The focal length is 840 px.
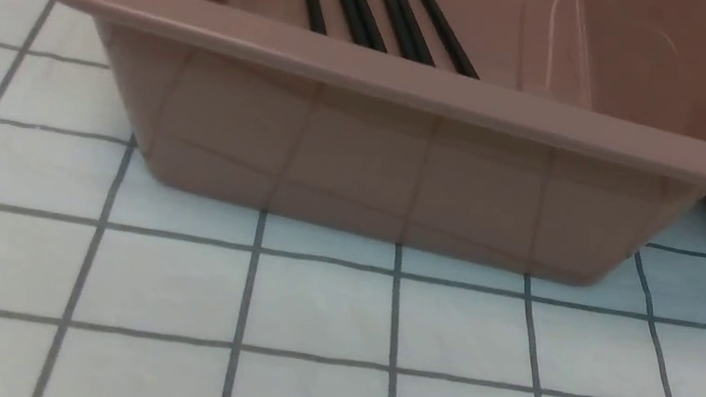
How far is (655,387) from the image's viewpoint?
10.64 inches

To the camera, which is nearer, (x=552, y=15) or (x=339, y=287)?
(x=339, y=287)

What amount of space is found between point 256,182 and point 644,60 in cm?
17.6

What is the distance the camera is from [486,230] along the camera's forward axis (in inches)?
10.82

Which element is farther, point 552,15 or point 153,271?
point 552,15

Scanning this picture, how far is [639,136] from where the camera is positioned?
0.723 feet

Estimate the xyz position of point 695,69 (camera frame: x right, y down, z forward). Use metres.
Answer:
(0.125, -0.048, 0.301)

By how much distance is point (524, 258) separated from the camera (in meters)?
0.285

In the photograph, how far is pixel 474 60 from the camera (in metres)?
0.387

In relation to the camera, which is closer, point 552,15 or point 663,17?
point 663,17

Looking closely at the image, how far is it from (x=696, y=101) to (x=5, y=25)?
0.839 ft

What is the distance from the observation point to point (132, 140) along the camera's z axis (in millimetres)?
305

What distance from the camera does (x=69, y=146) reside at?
0.297 meters

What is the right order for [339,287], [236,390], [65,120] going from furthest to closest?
[65,120] → [339,287] → [236,390]

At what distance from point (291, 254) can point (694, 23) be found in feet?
0.580

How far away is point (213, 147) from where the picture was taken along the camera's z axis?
266 mm

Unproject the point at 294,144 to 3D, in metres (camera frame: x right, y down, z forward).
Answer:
(-0.017, -0.016, 0.256)

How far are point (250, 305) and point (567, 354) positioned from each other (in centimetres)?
10.6

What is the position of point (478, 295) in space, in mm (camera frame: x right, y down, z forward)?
(43, 33, 286)

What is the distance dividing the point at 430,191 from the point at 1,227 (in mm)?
130

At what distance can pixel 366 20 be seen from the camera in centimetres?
37.8

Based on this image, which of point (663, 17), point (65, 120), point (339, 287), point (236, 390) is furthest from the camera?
point (663, 17)

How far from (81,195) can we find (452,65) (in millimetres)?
175
